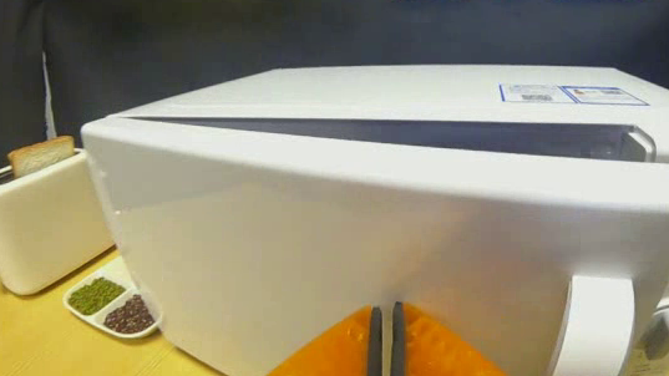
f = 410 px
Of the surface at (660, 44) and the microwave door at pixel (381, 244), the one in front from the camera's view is the microwave door at pixel (381, 244).
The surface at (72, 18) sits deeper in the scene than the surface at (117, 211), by 40.9cm.
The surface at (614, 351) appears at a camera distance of 8.6cm.
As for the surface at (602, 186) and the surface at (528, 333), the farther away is the surface at (528, 333).
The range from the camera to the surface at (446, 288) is 12.6cm.
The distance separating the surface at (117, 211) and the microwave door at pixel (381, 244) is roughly 18.2cm.
